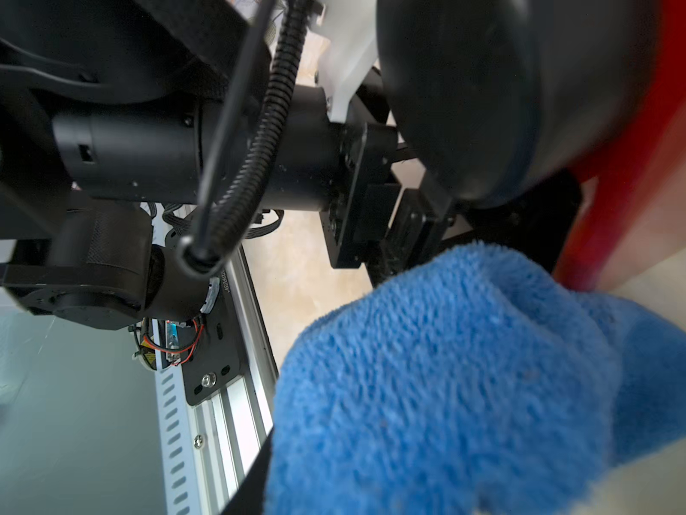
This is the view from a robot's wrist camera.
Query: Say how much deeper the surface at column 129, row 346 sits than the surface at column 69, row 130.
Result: 26.3 cm
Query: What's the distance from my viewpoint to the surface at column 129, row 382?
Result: 33.3 cm
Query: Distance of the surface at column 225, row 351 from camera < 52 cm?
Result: Yes
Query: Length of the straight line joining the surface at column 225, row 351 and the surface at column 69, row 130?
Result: 22.2 cm
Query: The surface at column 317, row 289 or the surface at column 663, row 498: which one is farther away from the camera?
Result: The surface at column 317, row 289
